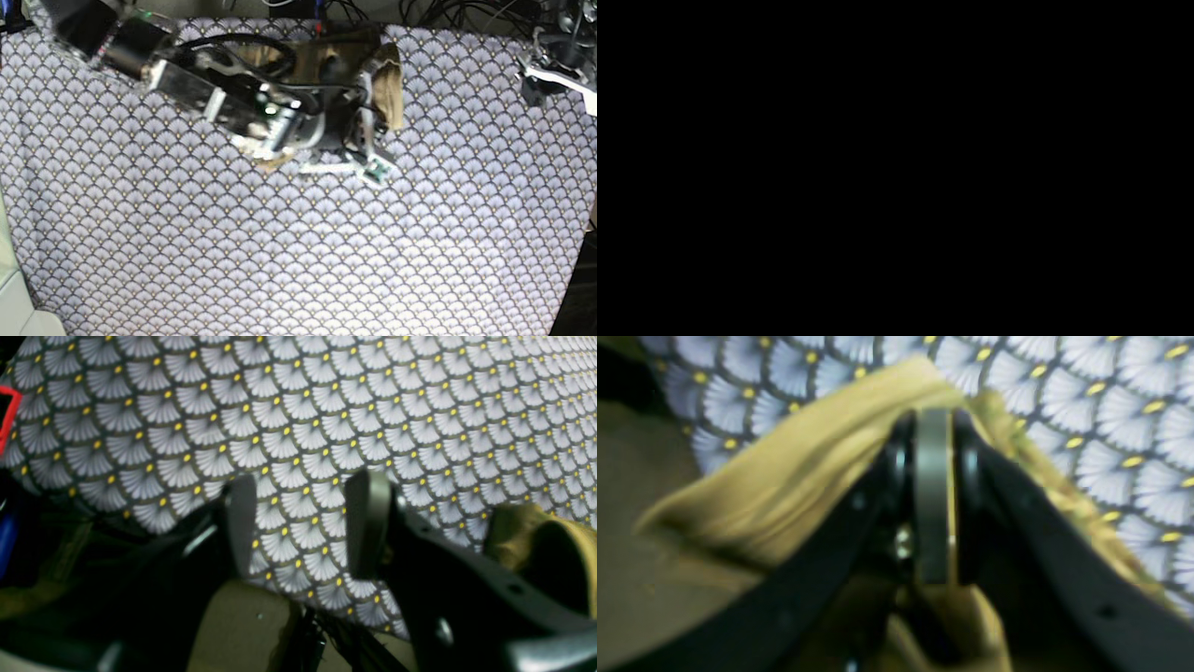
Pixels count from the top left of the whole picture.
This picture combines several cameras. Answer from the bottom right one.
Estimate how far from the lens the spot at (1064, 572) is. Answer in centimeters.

about 6.3 cm

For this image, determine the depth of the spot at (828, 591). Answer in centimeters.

about 6.5 cm

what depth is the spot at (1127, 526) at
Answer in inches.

about 7.1 in

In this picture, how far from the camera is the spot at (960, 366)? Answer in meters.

about 0.193 m

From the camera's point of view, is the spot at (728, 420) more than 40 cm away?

no

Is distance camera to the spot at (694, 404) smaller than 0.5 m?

yes

